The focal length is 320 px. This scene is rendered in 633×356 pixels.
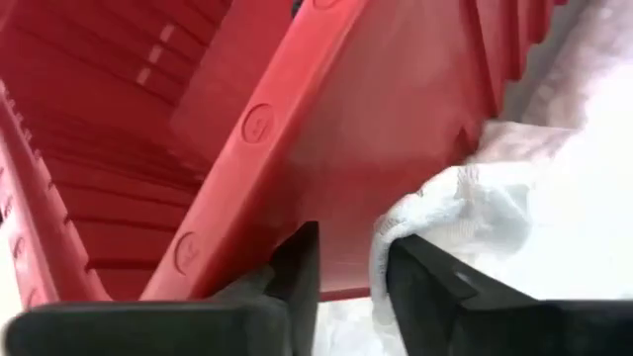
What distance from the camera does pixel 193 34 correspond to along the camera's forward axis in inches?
14.82

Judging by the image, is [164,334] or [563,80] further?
[563,80]

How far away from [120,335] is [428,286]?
5.6 cm

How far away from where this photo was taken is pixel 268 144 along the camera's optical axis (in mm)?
75

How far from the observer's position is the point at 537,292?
0.208 meters

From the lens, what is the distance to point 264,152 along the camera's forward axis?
75 millimetres

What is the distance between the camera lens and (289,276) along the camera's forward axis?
68mm

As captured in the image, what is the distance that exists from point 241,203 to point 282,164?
0.043 feet

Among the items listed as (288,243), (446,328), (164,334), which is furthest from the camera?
(288,243)

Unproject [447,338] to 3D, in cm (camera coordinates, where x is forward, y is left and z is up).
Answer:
(6.1, -2.4, -3.0)

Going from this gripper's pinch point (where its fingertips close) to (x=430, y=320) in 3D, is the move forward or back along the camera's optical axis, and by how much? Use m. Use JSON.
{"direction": "back", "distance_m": 0.042}

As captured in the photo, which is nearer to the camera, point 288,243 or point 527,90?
point 288,243

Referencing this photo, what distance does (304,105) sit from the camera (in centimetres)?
7.4

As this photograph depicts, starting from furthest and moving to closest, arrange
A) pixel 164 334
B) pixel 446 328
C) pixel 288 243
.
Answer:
pixel 288 243 → pixel 446 328 → pixel 164 334

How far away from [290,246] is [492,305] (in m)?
0.048

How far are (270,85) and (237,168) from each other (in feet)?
0.072

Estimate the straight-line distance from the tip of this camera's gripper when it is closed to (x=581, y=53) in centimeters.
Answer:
25.1

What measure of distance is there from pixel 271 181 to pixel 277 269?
0.79 inches

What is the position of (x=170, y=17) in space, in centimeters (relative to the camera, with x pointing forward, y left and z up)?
(35.7, 16.7, 18.6)

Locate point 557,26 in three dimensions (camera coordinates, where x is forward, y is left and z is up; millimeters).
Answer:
(251, -189, 124)

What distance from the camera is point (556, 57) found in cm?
24.8

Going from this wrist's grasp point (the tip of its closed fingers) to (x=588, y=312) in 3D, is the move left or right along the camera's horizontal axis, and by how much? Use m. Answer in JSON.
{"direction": "right", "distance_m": 0.020}

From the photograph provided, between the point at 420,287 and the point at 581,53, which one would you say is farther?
the point at 581,53

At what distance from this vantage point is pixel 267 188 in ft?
0.248

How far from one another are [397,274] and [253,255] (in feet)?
0.127

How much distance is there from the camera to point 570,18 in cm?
24.9

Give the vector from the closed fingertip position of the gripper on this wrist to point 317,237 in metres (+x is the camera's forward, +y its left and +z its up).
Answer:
(-0.016, 0.011, 0.003)
